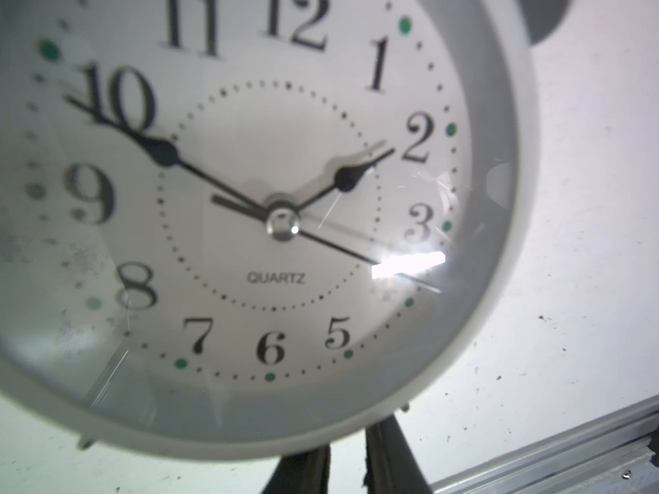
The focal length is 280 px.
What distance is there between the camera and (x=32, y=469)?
0.12m

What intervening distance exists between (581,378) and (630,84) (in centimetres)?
17.1

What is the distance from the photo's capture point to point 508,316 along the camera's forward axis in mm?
141

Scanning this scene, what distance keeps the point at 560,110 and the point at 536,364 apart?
137 mm

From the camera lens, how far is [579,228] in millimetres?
128

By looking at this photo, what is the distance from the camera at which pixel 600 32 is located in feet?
0.31

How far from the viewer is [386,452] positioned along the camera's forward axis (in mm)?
66

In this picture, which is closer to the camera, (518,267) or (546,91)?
(546,91)

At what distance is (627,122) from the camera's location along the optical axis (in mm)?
110

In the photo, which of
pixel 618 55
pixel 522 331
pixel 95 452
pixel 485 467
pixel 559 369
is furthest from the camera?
pixel 485 467

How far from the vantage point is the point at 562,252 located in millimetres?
131

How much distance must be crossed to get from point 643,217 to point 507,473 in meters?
0.19

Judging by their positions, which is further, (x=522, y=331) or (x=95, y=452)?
(x=522, y=331)

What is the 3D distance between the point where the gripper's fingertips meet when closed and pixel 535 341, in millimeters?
126

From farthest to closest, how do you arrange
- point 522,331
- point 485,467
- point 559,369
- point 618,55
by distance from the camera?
point 485,467, point 559,369, point 522,331, point 618,55

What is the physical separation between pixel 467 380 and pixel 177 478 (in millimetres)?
155

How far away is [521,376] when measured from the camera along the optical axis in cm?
16.2

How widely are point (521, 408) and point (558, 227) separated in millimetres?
121

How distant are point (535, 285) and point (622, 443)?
0.23 metres

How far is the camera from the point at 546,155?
0.356 ft

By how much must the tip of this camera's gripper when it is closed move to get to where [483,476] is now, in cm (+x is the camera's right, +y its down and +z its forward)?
(10.6, 10.7, 10.0)

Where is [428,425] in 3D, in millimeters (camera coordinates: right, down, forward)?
(59, 99, 161)

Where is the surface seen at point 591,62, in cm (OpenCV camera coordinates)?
(10.0, -6.6, 9.8)

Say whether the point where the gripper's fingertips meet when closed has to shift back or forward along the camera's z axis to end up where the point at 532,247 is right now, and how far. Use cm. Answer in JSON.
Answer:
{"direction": "forward", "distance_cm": 3.1}

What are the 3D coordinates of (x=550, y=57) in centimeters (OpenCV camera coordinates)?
(8.1, -6.5, 9.5)

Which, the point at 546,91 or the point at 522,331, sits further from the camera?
the point at 522,331

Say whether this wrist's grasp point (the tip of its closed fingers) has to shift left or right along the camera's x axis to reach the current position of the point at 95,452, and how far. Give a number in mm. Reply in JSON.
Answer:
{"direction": "left", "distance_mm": 104}
